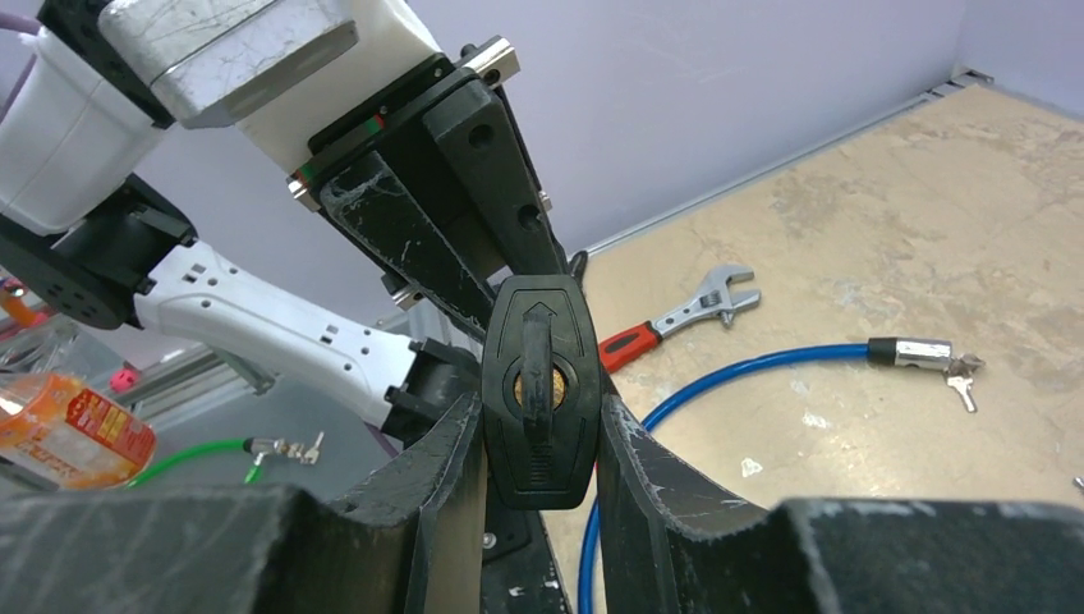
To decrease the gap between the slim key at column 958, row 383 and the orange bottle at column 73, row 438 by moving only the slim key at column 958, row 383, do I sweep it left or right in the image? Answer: left
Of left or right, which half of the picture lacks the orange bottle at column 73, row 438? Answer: right
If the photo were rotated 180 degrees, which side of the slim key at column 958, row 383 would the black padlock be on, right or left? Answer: right
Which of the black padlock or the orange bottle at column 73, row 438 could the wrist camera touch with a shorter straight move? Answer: the black padlock
